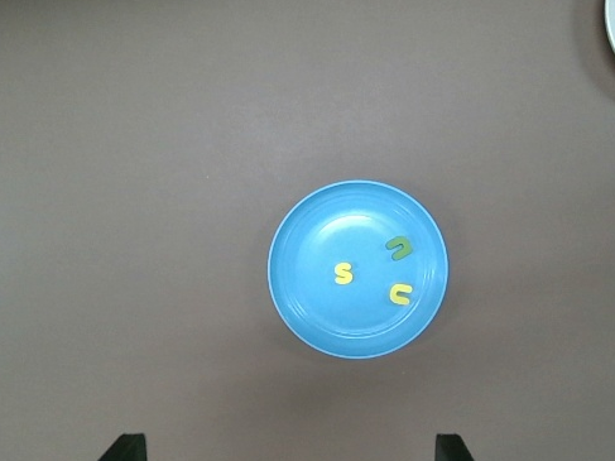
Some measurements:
Q: Camera-to-point at (x=162, y=164) range in inches?
A: 22 inches
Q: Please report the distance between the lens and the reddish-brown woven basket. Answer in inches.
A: can't see any reddish-brown woven basket
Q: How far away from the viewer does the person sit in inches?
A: person not found
